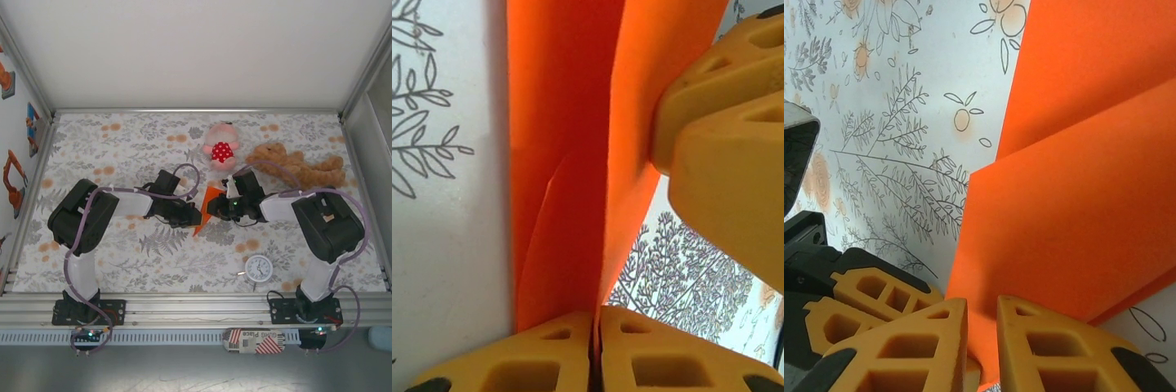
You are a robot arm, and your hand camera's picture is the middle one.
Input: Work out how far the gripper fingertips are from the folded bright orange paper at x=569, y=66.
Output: 2.2 in
